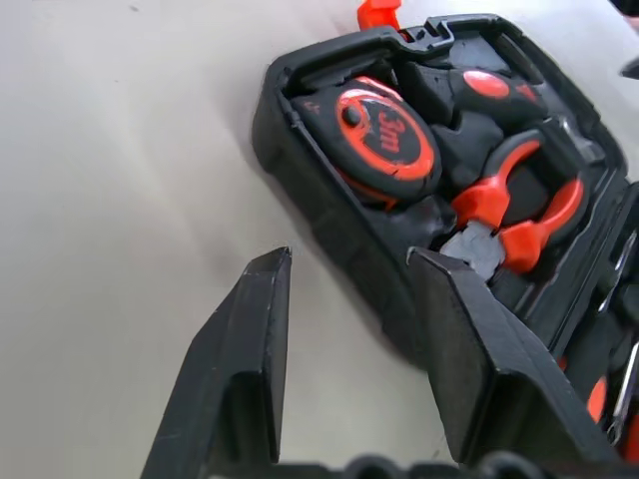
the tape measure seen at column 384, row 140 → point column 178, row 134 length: 80 millimetres
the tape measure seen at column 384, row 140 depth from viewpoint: 155 millimetres
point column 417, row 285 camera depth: 106 millimetres
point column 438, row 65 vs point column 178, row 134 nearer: point column 178, row 134
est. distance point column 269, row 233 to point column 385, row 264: 44 millimetres
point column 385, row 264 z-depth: 138 millimetres
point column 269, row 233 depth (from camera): 147 millimetres
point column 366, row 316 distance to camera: 148 millimetres
